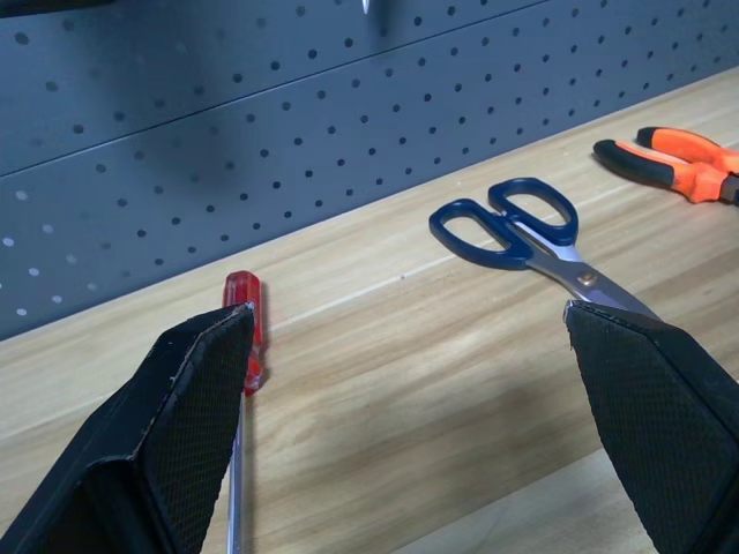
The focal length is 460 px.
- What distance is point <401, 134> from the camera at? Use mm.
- 335 millimetres
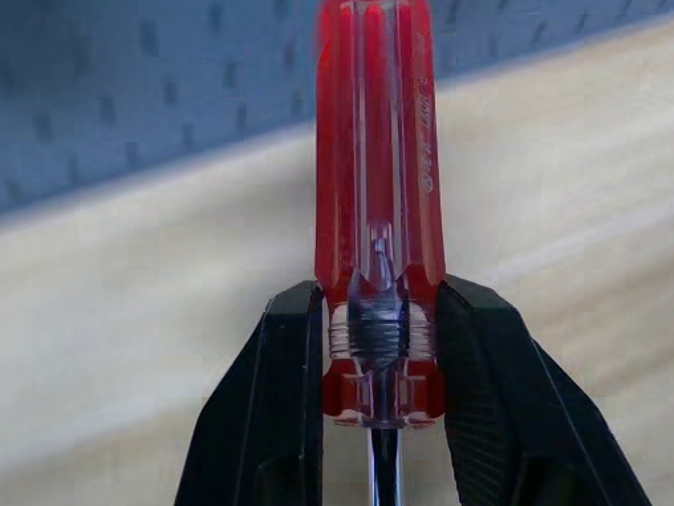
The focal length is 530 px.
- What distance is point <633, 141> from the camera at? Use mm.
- 225 millimetres
